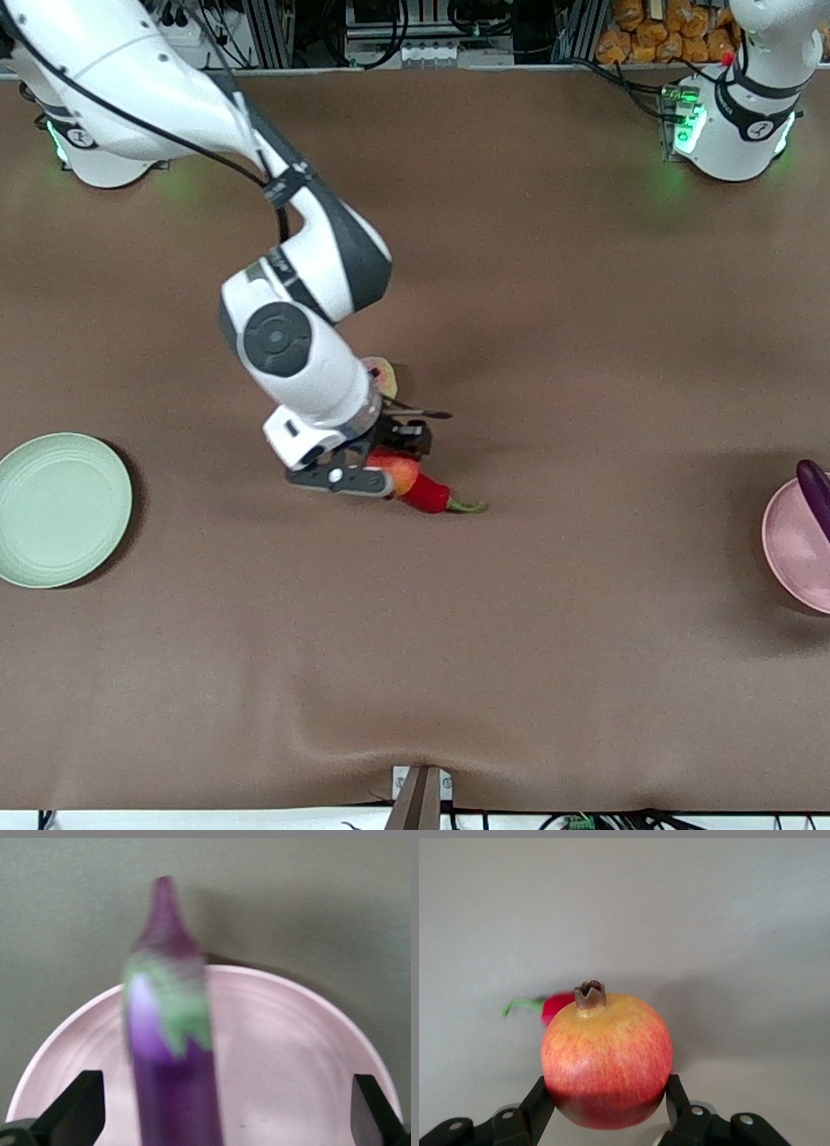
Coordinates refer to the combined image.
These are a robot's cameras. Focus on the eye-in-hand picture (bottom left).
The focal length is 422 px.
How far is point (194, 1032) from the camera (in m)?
0.16
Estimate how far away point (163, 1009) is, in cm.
15.4
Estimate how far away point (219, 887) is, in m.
0.22
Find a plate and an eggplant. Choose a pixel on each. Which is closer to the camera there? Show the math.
Plate: pixel (284, 1054), depth ≈ 22.2 cm
Eggplant: pixel (177, 1109), depth ≈ 15.9 cm
Comparison: 15.9 < 22.2
Closer to the camera: eggplant
